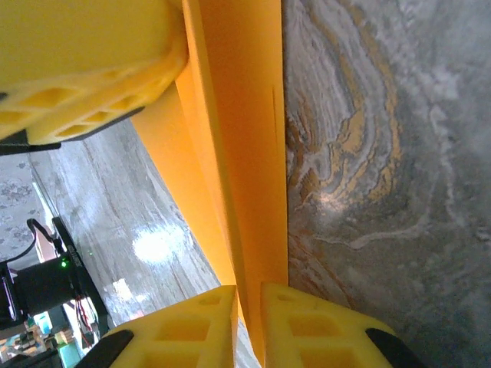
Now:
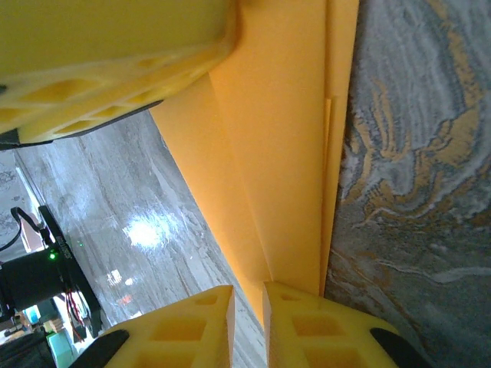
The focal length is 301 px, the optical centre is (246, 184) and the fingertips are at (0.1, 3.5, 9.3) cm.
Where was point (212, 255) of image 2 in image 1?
[203, 258]
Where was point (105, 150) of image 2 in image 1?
[110, 160]
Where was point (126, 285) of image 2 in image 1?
[132, 291]
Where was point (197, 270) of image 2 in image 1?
[191, 273]
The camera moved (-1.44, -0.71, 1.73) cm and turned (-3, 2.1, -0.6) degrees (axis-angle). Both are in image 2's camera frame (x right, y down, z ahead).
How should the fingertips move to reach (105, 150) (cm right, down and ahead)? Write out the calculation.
Same point in image 1: (110, 160)
Lens distortion: small
With the camera's turn undone = (110, 160) rotated by (3, -2.1, 0.6) degrees = (96, 142)
Disparity in x = 96 - 105 = -9 px, too small to triangulate
Depth by eye ≈ 18.3 cm
Right of the camera = (x - centre x) · depth / focal length = (105 - 246) · 18.3 / 301 = -8.6 cm
Down from the camera = (y - centre y) · depth / focal length = (150 - 184) · 18.3 / 301 = -2.1 cm
Offset = (right, down, depth) - fingertips = (-8.6, -2.1, 18.3) - (0.1, 3.5, 9.3) = (-8.7, -5.6, 9.0) cm
Would closing now pinch that exact spot? no
